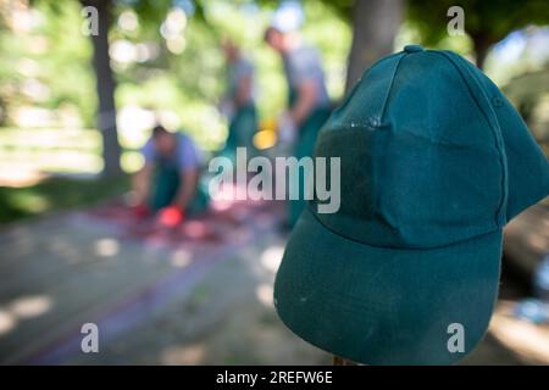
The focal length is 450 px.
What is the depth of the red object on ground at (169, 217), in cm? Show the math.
Edges: (157, 216), (183, 216)
True size ≈ 26.8 cm
Size in pixels = 183 - 157 = 26 px
Distance = focal length · true size / size in pixels = 450 · 26.8 / 26 = 463.8 cm
